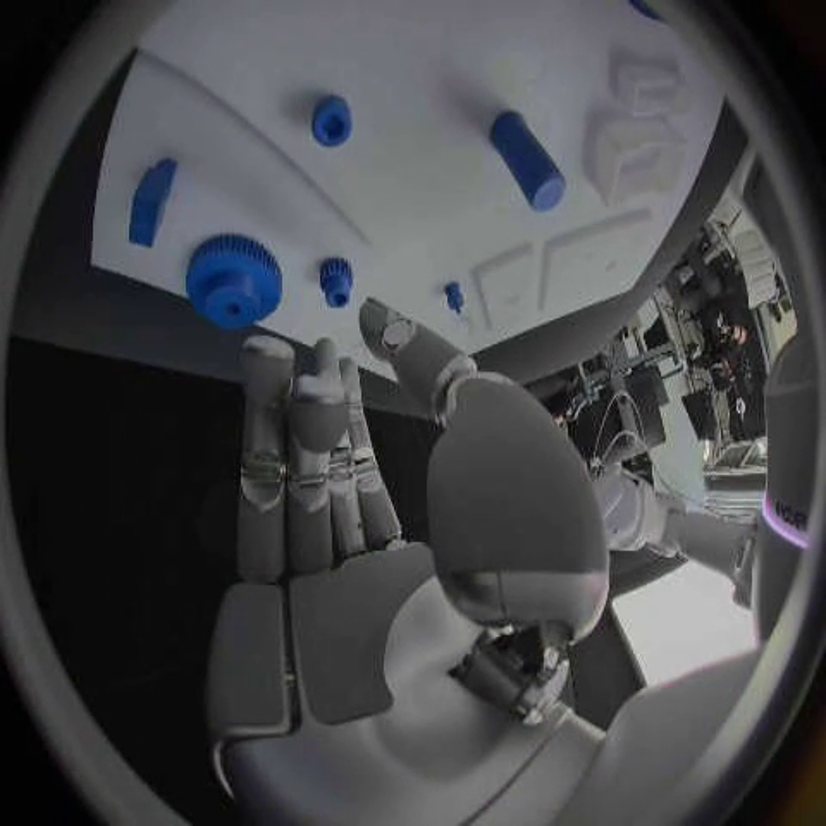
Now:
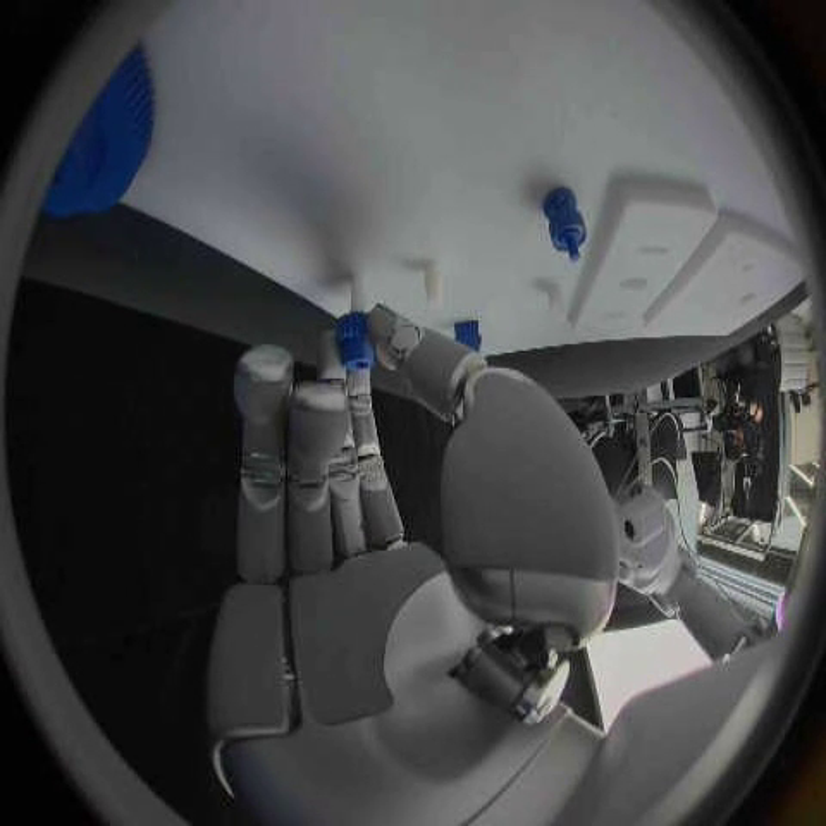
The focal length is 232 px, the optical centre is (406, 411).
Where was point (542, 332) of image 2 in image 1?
[478, 340]
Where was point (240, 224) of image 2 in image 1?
[305, 327]
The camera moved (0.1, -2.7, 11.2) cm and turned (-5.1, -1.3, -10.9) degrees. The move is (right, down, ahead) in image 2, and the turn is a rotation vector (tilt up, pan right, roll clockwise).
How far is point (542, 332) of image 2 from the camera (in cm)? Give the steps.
In image 1: (478, 340)
Lens distortion: too large to triangulate
Depth by eye ~ 18.0 cm
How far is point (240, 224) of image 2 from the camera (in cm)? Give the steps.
In image 1: (305, 327)
Lens distortion: too large to triangulate
Depth by eye ~ 7.1 cm
